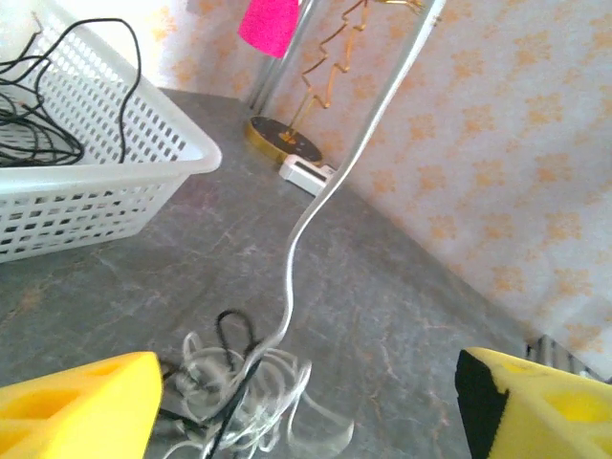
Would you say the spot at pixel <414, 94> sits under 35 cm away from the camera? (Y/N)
N
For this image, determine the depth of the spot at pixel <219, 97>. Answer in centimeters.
~75.9 cm
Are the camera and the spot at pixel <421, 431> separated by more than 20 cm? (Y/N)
Y
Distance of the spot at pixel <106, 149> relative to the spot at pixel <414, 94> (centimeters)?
~53.6 cm
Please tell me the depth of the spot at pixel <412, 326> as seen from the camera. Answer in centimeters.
~45.2 cm
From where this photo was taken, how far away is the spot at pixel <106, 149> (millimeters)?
~360 mm
